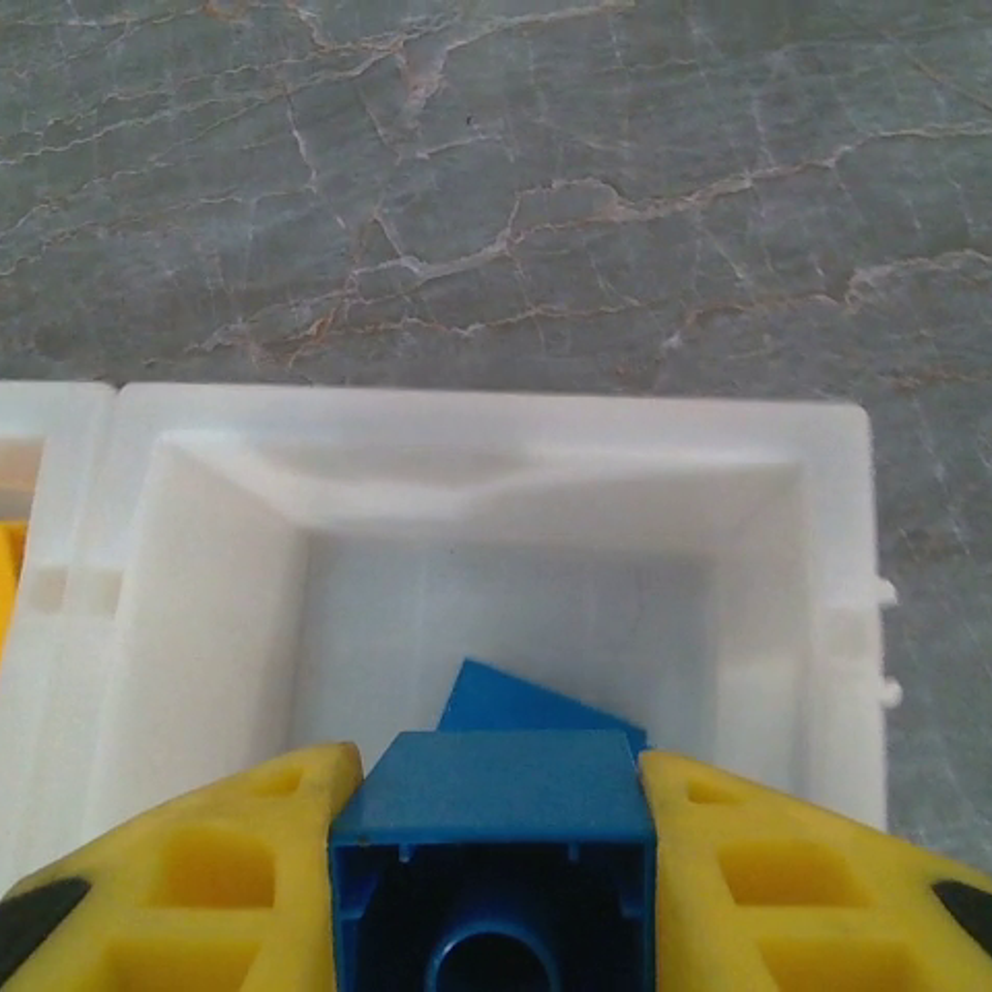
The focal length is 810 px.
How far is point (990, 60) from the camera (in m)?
0.225
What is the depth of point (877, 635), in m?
0.114
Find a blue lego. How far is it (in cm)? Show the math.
Pixel: (490, 856)
Opposite edges: (331, 860), (654, 860)
Size in the image = 654 − 331 = 323 px
Actual size ≈ 2.9 cm
Depth = focal length × actual size / size in the image = 810 × 2.9 / 323 = 7.3 cm
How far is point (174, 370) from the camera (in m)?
0.223
